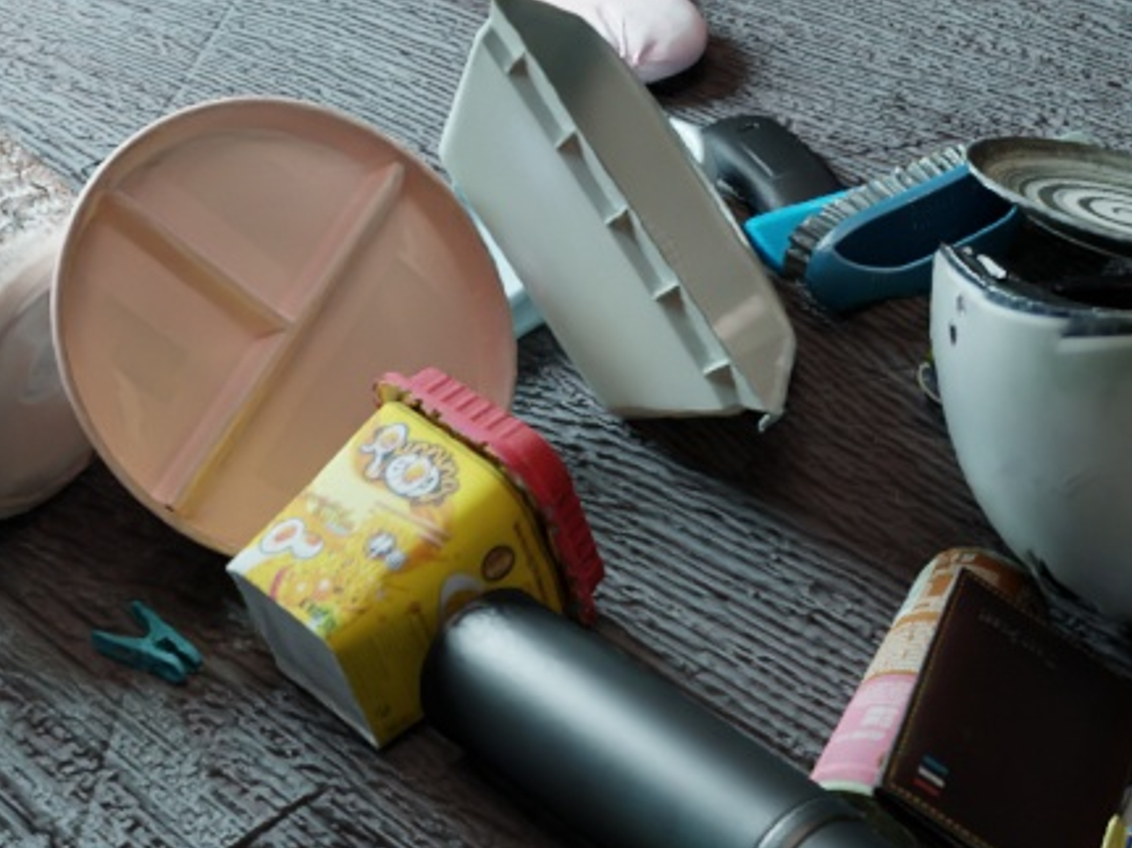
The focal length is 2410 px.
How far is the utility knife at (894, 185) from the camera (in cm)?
130.9
